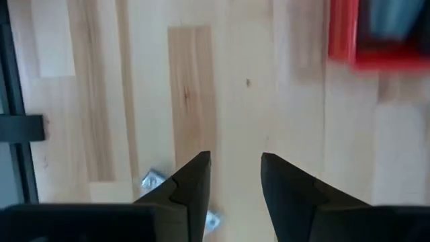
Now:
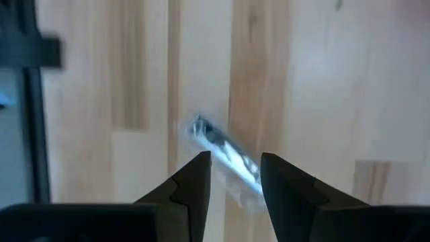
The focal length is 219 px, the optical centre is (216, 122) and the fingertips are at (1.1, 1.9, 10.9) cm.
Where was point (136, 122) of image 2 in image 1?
[106, 175]
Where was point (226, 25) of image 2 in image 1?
[168, 100]
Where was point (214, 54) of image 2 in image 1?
[160, 122]
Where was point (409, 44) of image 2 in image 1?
[300, 109]
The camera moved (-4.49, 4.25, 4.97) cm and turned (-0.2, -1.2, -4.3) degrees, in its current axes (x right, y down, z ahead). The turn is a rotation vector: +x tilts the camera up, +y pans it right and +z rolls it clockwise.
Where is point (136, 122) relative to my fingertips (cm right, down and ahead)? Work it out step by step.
In image 1: (106, 175)
Lens distortion: small
With the camera's turn undone = (106, 175) rotated by (0.2, 1.2, 4.3) degrees = (108, 166)
Disparity in y = 166 - 122 = 44 px
Pixels from centre = 166 - 122 = 44 px
Depth = (focal length * move down - pixels from centre * move ahead) / disparity = (219 * 4.25 - 44 * 4.97) / 44 = (930.75 - 218.68) / 44 = 712.07 / 44 = 16.2 cm
Right of the camera = (x - centre x) * depth / focal length = (136 - 216) * 16.2 / 219 = -5.9 cm
Down from the camera = (y - centre y) * depth / focal length = (122 - 122) * 16.2 / 219 = 0.0 cm
Offset = (right, down, depth) - fingertips = (-5.9, 0.0, 16.2) - (1.1, 1.9, 10.9) = (-7.0, -1.9, 5.3) cm
Between the fingers? no
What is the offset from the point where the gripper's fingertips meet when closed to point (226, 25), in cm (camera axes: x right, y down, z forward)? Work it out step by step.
In image 1: (168, 100)
Lens distortion: small
With the camera's turn undone = (168, 100) rotated by (0.2, 1.2, 4.3) degrees = (175, 96)
Disparity in y = 96 - 25 = 71 px
Pixels from centre = 96 - 122 = -26 px
Depth = (focal length * move down - pixels from centre * move ahead) / disparity = (219 * 4.25 - (-26) * 4.97) / 71 = (930.75 - (-129.22)) / 71 = 1059.97 / 71 = 14.9 cm
Right of the camera = (x - centre x) * depth / focal length = (226 - 216) * 14.9 / 219 = 0.7 cm
Down from the camera = (y - centre y) * depth / focal length = (25 - 122) * 14.9 / 219 = -6.6 cm
Offset = (right, down, depth) - fingertips = (0.7, -6.6, 14.9) - (1.1, 1.9, 10.9) = (-0.4, -8.5, 4.0) cm
Between the fingers? no
